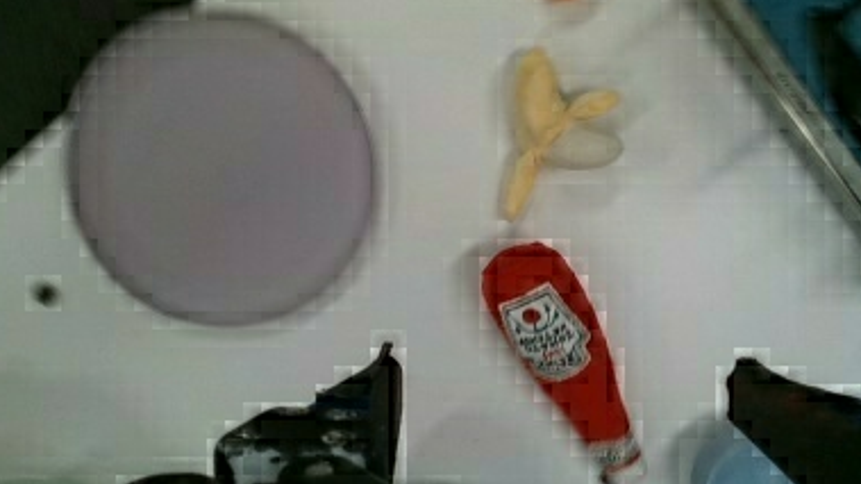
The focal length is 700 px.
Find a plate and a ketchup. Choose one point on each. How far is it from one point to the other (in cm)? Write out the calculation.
Plate: pixel (219, 164), depth ~ 52.6 cm
Ketchup: pixel (557, 346), depth ~ 52.8 cm
Offset in the image plane ~ 28.9 cm
Depth offset = 52.8 - 52.6 = 0.2 cm
Total distance = sqrt(offset in the image plane**2 + depth offset**2) = sqrt(28.9**2 + 0.2**2) = 28.9 cm
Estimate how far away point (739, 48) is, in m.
0.55
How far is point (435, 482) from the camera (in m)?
0.56
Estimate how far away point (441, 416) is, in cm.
56.5
